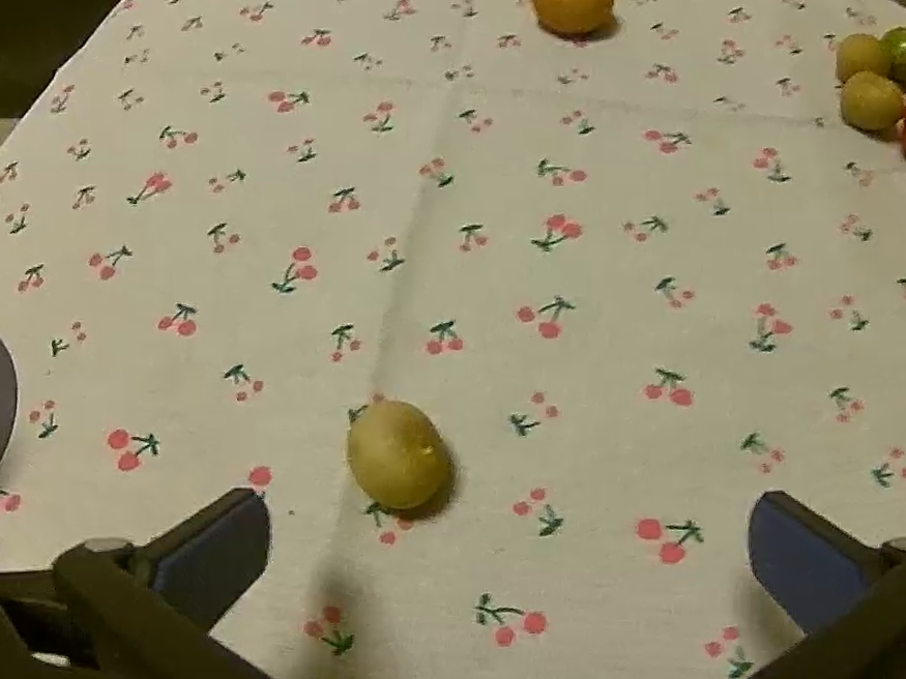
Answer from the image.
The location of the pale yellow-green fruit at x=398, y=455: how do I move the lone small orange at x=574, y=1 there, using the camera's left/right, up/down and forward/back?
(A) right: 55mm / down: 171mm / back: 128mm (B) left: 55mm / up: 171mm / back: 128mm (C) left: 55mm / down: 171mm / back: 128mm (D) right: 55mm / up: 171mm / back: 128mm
(C)
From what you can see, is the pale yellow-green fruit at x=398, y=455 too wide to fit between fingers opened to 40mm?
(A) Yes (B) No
(B)
